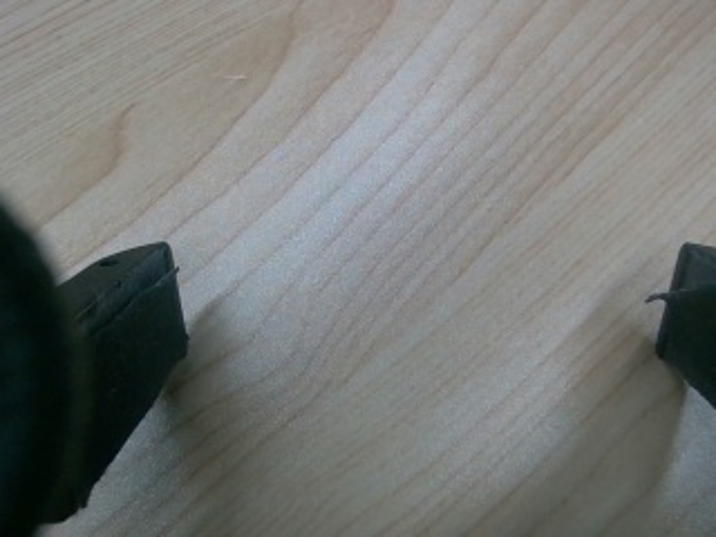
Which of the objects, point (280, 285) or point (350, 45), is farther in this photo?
point (350, 45)

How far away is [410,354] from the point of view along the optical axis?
3.76 inches

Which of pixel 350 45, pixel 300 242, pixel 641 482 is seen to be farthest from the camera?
pixel 350 45

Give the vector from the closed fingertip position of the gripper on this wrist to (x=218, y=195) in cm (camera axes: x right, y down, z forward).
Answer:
(-4.8, -1.8, 0.1)

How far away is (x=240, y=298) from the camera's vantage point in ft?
0.334

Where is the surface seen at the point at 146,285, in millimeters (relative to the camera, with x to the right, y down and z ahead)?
(-32, 3, 76)

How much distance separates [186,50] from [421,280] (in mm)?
88

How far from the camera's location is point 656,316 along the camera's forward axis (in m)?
0.096

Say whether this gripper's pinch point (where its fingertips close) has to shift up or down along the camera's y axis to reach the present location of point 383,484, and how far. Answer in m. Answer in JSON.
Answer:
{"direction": "down", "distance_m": 0.037}

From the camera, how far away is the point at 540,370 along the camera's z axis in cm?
9.3

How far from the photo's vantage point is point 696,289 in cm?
7.2

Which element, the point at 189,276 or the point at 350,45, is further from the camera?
the point at 350,45

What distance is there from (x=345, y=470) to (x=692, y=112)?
11.7 cm

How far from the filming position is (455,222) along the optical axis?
106 millimetres

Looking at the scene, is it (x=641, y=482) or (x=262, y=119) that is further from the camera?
(x=262, y=119)

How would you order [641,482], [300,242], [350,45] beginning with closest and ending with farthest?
[641,482] → [300,242] → [350,45]

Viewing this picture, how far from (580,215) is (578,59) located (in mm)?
47

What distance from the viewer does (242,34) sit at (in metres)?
0.131

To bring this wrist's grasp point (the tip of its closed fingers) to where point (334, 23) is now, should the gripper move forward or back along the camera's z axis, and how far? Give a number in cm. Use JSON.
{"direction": "forward", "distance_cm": 2.0}

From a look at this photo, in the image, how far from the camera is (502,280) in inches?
3.97

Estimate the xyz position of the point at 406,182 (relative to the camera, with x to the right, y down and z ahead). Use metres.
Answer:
(0.011, -0.020, 0.111)

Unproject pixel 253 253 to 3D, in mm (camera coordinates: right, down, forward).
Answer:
(-22, -3, 105)

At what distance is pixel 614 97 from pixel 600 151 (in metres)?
0.018

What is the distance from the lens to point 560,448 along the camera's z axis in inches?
3.44

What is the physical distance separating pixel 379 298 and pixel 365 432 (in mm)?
27

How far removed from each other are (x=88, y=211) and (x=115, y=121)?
25mm

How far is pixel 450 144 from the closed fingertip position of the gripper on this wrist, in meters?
0.032
